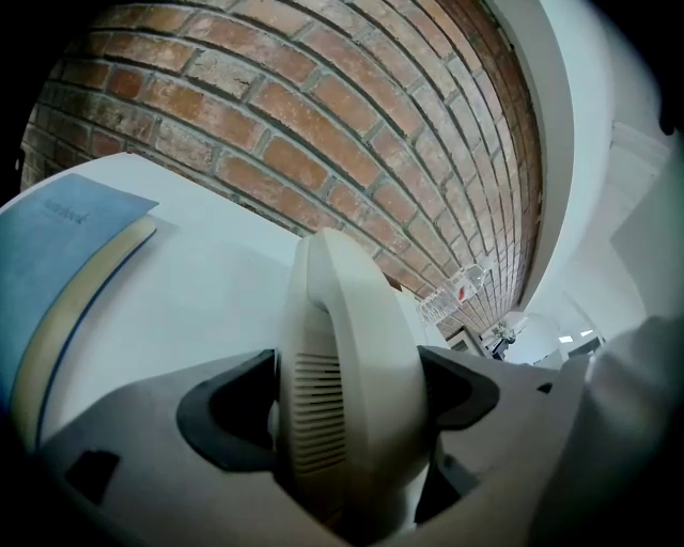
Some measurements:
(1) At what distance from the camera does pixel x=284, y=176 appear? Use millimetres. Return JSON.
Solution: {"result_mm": 229}
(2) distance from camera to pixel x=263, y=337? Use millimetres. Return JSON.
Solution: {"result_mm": 116}
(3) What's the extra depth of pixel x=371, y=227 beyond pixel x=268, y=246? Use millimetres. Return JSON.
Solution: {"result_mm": 123}
